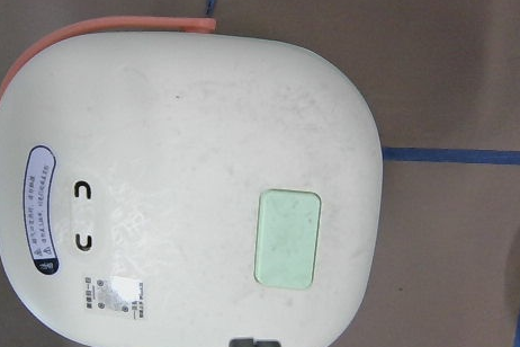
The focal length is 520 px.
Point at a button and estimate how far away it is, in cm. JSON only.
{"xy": [287, 231], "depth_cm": 22.3}
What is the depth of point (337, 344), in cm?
43.7
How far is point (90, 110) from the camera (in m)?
0.227
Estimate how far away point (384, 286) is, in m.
0.415
